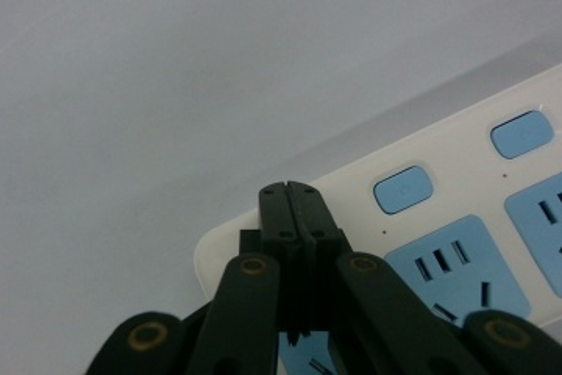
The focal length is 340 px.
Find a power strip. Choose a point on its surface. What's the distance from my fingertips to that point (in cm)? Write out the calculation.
Where the fingertips would meet: at (288, 210), depth ~ 11.4 cm
Power strip: at (472, 188), depth ~ 11.1 cm
Ahead = object depth - fingertip depth = 11.1 - 11.4 = -0.3 cm
Right of the fingertips ~ 6.1 cm
Down from the fingertips ~ -0.7 cm
Total distance = sqrt(ahead**2 + right**2 + down**2) = sqrt((-0.3)**2 + 6.1**2 + (-0.7)**2) = 6.1 cm
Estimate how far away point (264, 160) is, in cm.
15.0
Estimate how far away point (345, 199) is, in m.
0.116
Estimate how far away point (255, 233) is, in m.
0.093
